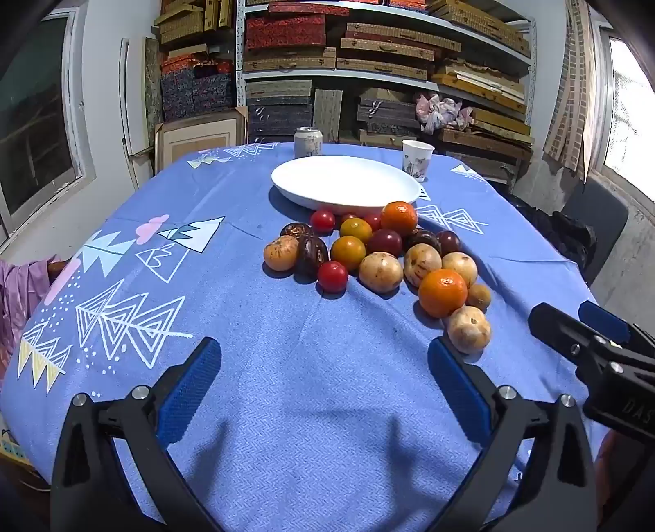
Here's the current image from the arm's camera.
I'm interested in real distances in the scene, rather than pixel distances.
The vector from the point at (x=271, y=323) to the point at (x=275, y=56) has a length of 148.7cm.
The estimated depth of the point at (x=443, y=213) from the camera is 39.5cm.
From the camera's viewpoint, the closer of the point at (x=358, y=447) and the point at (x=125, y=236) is the point at (x=358, y=447).
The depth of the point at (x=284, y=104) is 124.3cm.
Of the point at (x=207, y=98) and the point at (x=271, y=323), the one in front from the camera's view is the point at (x=271, y=323).
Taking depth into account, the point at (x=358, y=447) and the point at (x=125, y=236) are 42.8cm apart.
